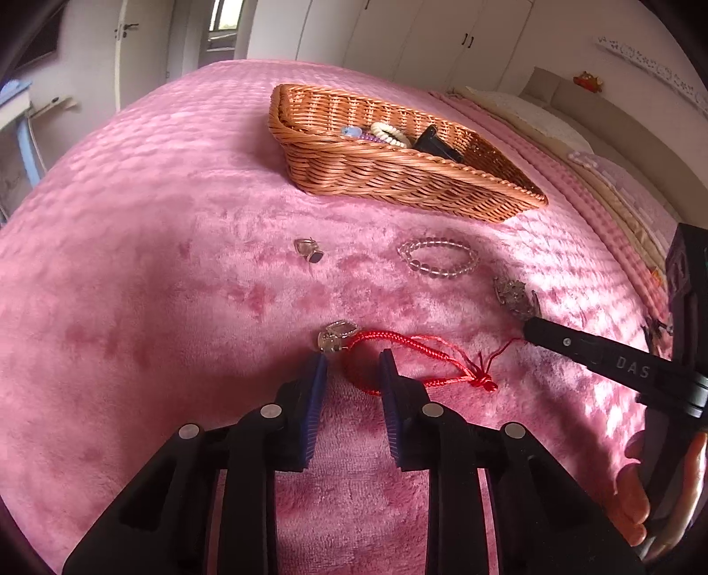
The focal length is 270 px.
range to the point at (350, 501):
86 millimetres
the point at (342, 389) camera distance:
117 millimetres
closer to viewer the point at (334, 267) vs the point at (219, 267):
The point at (219, 267)
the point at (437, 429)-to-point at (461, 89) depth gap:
1117 millimetres
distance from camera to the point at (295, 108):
254 millimetres
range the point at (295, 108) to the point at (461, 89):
1530 millimetres
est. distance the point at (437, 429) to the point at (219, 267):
132 millimetres
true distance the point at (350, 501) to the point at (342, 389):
51 millimetres
